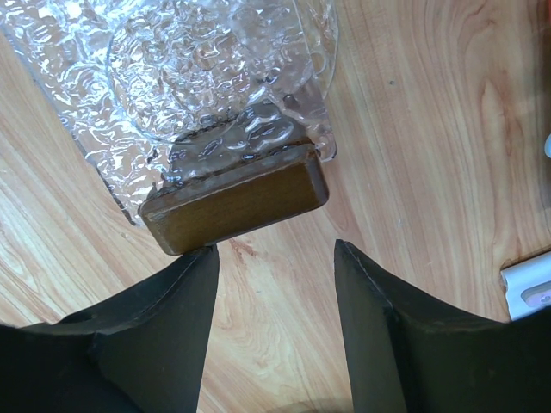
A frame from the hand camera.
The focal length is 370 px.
Q: Report the depth value at the surface at x=505, y=302. Measure in centimetres. Return JSON.
A: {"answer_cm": 26.3}
Q: Depth-wise, which is further back, the surface at x=248, y=325 or the surface at x=395, y=85? Return JSON.
A: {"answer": "surface at x=248, y=325"}
Q: What's the camera depth reading for the surface at x=23, y=90 (centimetres)? Return JSON.
A: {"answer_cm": 17.1}
Q: how far behind the surface at x=357, y=321, depth-wise, is the surface at x=546, y=82 (centimetres)? Return JSON.
A: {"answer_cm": 7.7}
Q: Could you work out the distance between the surface at x=248, y=325 and the surface at x=361, y=371 (centimetres)? Return JSON.
A: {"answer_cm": 16.6}
Q: Estimate depth: the surface at x=361, y=371. Measure in centimetres. Return JSON.
A: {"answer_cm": 10.3}
